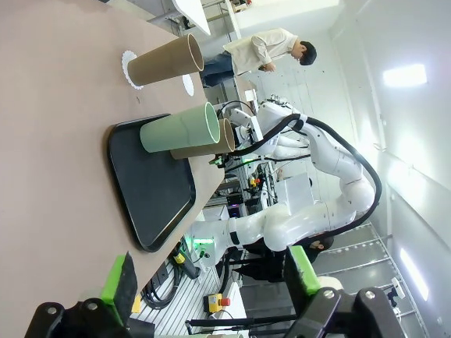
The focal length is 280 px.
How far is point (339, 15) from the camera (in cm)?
382.1
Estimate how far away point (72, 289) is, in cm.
33.7
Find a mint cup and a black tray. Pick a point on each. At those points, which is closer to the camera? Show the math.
Mint cup: at (189, 128), depth: about 55.3 cm
Black tray: at (153, 182), depth: about 61.9 cm
Compare the depths: 55.3 < 61.9
Closer: mint cup
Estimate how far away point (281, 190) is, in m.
2.702
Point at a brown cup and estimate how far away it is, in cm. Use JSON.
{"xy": [178, 58], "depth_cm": 55.9}
